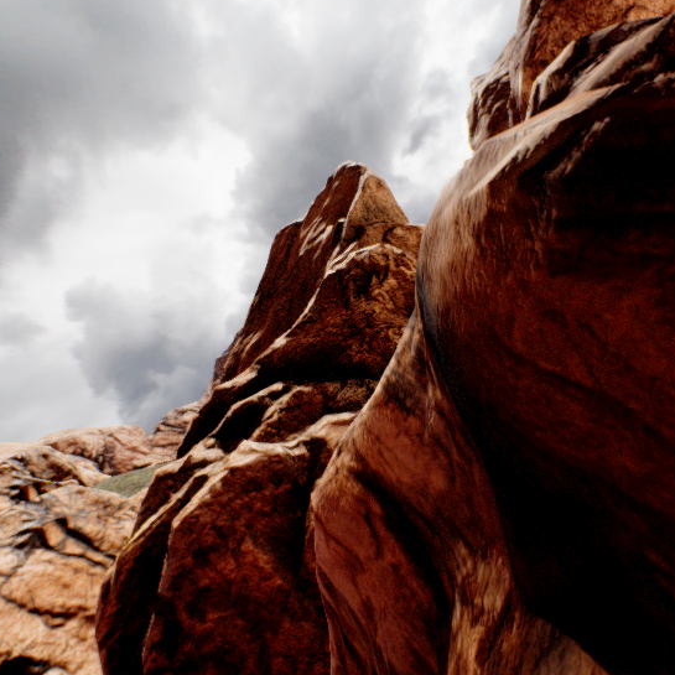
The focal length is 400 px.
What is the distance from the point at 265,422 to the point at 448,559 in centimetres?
925

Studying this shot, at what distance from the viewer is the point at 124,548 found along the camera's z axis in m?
12.1

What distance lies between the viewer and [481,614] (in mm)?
4007

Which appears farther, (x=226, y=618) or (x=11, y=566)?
(x=11, y=566)

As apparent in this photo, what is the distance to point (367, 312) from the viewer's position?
1523 cm

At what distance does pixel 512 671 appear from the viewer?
3.35 metres

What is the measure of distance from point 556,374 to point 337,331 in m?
12.5

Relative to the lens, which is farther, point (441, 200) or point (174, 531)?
point (174, 531)

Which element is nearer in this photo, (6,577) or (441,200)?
(441,200)

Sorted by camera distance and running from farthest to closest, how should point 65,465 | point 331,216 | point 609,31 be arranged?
point 65,465
point 331,216
point 609,31

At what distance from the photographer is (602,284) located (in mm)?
2421

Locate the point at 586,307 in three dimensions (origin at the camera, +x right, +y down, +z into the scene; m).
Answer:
(1.61, -0.20, 2.47)

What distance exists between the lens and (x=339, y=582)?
21.2ft

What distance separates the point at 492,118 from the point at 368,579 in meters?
32.2

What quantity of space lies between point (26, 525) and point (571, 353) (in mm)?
35212

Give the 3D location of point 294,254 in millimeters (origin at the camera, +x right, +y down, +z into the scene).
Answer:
(-2464, -4930, 23088)

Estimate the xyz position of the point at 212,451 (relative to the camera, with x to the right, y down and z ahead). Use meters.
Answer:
(-4.05, 3.68, 13.44)

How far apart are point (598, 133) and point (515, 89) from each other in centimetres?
2766

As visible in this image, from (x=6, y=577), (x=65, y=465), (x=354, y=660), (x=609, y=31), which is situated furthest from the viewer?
(x=65, y=465)

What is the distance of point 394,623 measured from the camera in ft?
17.9

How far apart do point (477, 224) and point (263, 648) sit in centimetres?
1009

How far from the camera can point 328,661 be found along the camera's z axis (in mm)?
9005

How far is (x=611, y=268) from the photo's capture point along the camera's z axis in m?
2.41
